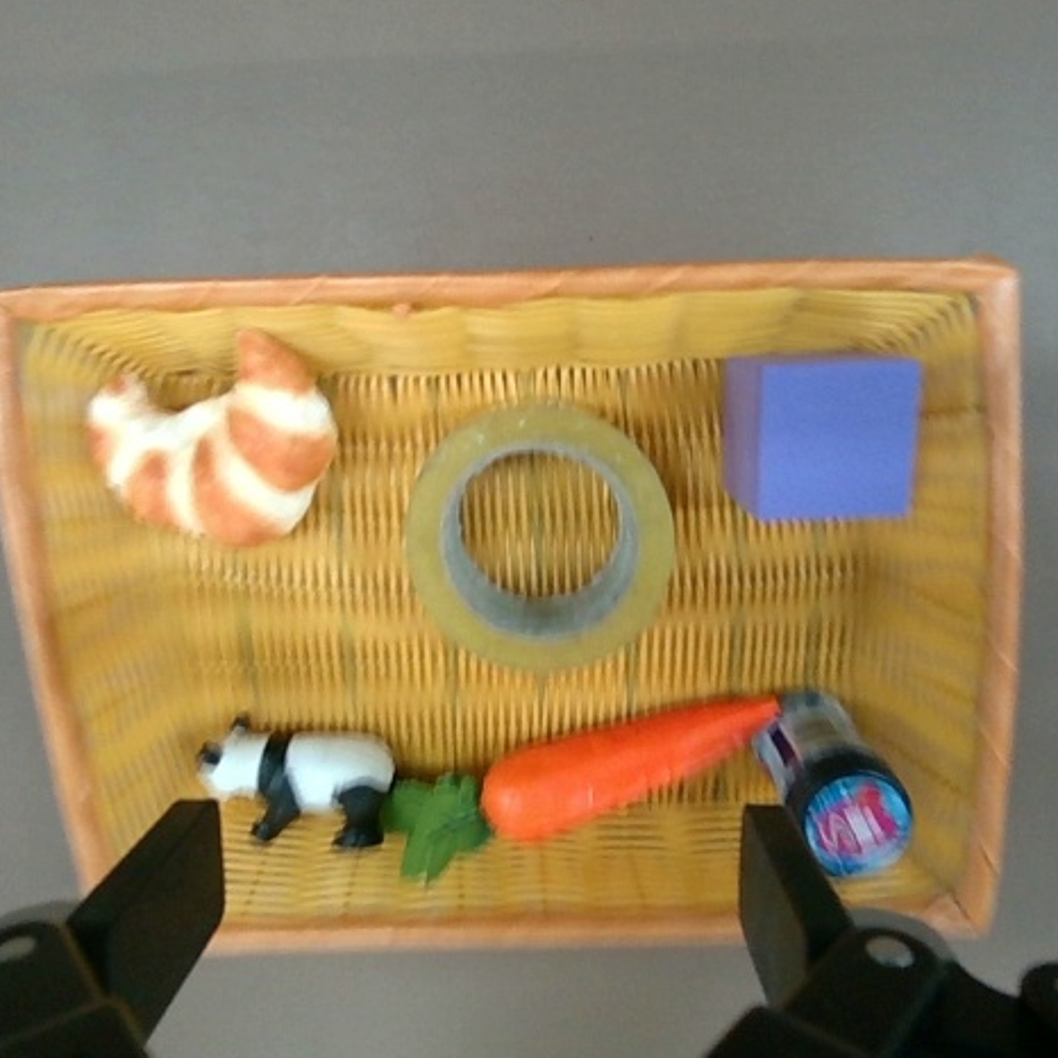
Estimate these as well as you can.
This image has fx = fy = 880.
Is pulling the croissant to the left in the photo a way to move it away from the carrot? yes
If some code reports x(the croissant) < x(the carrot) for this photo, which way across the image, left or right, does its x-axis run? right
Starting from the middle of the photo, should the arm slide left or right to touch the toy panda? left
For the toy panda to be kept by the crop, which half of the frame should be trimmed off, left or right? right
